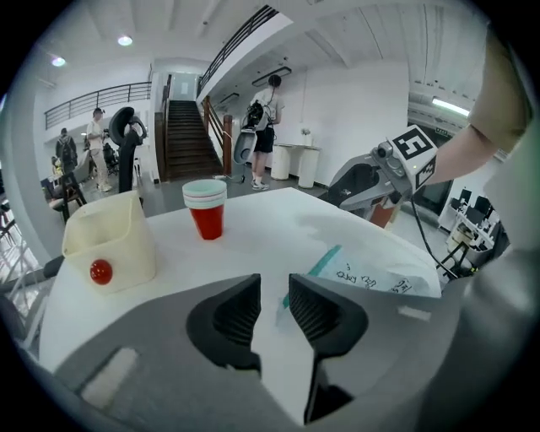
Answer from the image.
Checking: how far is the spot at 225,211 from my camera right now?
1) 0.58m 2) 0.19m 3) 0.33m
3
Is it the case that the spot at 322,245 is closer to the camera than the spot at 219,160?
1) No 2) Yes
2
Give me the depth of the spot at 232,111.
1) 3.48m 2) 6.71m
1
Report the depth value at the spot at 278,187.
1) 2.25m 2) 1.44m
1
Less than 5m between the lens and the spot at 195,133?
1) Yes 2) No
1
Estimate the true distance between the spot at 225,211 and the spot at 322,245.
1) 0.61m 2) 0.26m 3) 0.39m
2
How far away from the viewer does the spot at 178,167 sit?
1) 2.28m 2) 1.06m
1
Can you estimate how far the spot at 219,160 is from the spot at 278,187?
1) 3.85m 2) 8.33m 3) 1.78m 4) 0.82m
3
